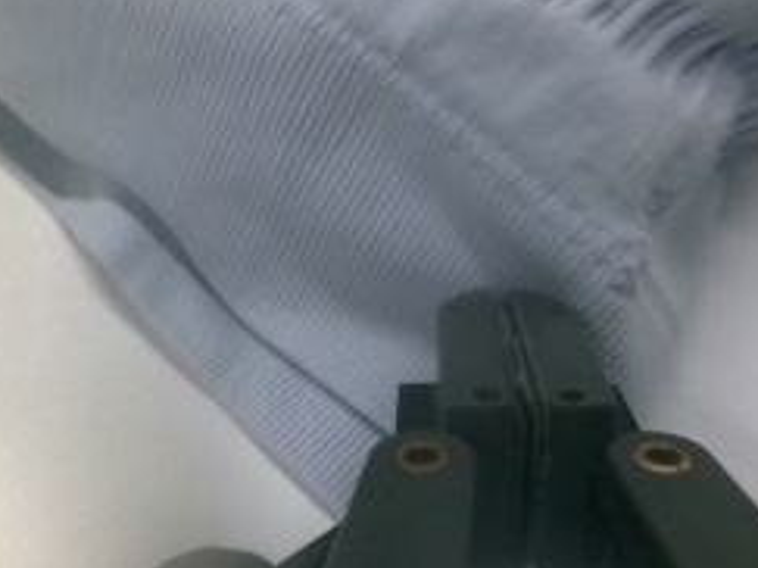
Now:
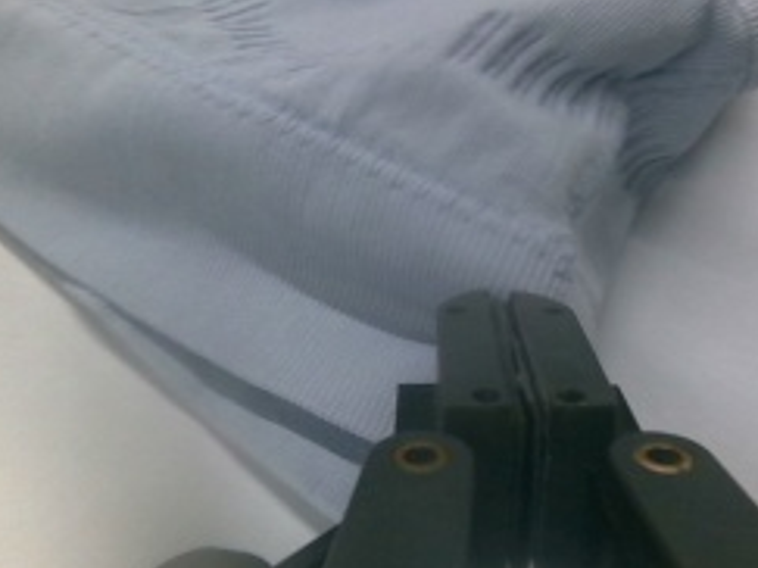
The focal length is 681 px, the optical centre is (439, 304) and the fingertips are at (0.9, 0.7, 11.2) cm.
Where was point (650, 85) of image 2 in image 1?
out of view
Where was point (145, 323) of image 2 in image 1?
[163, 280]
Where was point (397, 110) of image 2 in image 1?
[475, 52]
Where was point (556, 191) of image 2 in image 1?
[637, 187]
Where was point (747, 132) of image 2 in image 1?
out of view
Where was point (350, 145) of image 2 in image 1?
[411, 82]
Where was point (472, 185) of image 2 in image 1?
[541, 164]
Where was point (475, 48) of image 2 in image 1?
out of view
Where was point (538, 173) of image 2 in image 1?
[620, 163]
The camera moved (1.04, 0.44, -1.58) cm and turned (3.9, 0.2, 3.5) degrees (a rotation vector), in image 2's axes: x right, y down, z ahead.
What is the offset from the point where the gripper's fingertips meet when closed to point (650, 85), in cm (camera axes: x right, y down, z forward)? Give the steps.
In image 1: out of view, so can't triangulate
Estimated depth ≈ 14.1 cm
Right of the camera = (x − centre x) × depth / focal length = (650 − 439) × 14.1 / 681 = 4.4 cm
Down from the camera = (y − centre y) × depth / focal length = (85 − 304) × 14.1 / 681 = -4.5 cm
From the fingertips = (right, down, depth) − fingertips = (4.4, -4.5, 14.1) − (0.9, 0.7, 11.2) = (3.5, -5.2, 2.9) cm
Would closing now pinch that exact spot? no
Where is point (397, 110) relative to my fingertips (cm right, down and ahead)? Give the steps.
In image 1: (475, 52)
Lens distortion: small
With the camera's turn undone = (475, 52) rotated by (-3.9, -0.2, -3.5) degrees = (458, 102)
Disparity in x = 458 − 397 = 61 px
Pixels from centre = 458 − 439 = 19 px
Depth = (focal length × move right − pixels from centre × move ahead) / disparity = (681 × 1.04 − 19 × (-1.58)) / 61 = (708.24 − (-30.02)) / 61 = 738.26 / 61 = 12.1 cm
Right of the camera = (x − centre x) × depth / focal length = (397 − 439) × 12.1 / 681 = -0.7 cm
Down from the camera = (y − centre y) × depth / focal length = (110 − 304) × 12.1 / 681 = -3.4 cm
From the fingertips = (right, down, depth) − fingertips = (-0.7, -3.4, 12.1) − (0.9, 0.7, 11.2) = (-1.6, -4.1, 0.9) cm
Would closing now pinch that exact spot? no
